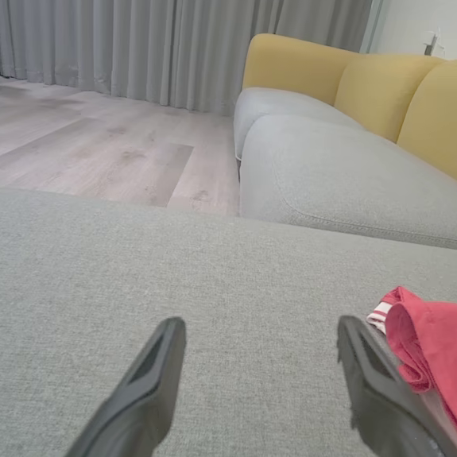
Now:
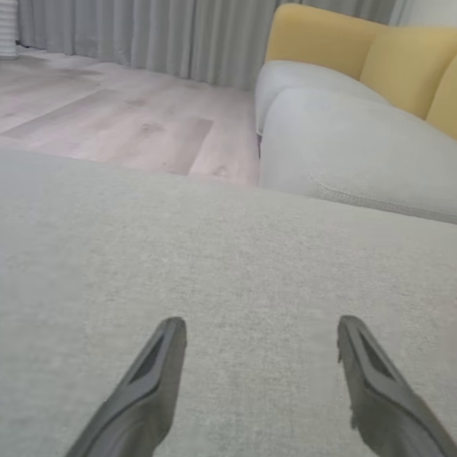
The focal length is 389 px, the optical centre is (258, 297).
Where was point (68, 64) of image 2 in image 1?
[49, 94]
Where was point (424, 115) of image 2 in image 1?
[395, 139]
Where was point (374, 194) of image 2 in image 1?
[347, 217]
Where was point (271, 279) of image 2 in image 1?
[245, 305]
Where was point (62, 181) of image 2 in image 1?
[47, 218]
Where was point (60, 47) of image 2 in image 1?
[40, 77]
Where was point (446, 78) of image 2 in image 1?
[414, 103]
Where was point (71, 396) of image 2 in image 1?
[61, 422]
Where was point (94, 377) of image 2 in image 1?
[83, 404]
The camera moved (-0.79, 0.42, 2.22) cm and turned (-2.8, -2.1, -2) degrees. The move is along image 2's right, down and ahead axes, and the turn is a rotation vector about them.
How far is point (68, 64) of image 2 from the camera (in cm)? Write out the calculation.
In image 1: (49, 94)
Lens distortion: too large to triangulate
Estimated depth ≈ 281.2 cm
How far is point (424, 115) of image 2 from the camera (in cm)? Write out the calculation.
In image 1: (395, 139)
Lens distortion: small
Without the rotation = (395, 139) rotated by (2.8, 2.1, 2) degrees = (420, 119)
Disparity in x = 420 - 424 = -4 px, too small to triangulate
Estimated depth ≈ 153.8 cm
